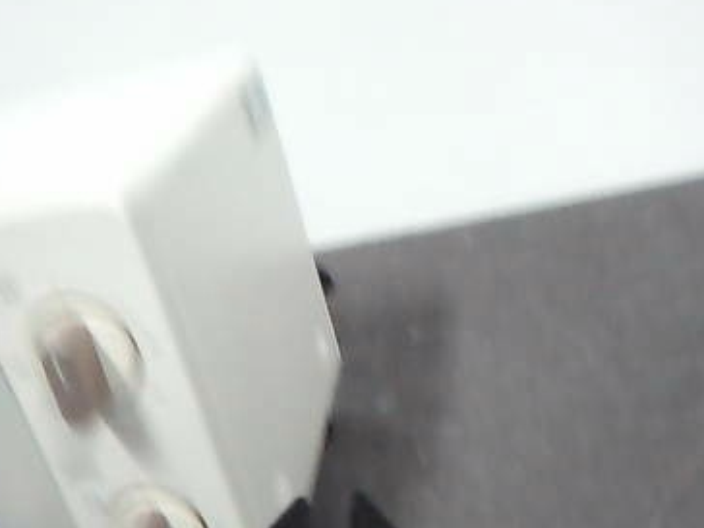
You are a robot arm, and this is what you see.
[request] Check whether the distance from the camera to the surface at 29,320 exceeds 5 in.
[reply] Yes.
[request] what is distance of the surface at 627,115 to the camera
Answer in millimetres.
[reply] 709
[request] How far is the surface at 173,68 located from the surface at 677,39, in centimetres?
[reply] 39.5
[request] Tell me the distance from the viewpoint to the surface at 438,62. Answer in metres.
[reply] 0.704
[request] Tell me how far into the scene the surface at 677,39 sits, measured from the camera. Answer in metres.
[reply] 0.685
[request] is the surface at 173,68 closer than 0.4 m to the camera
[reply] No.
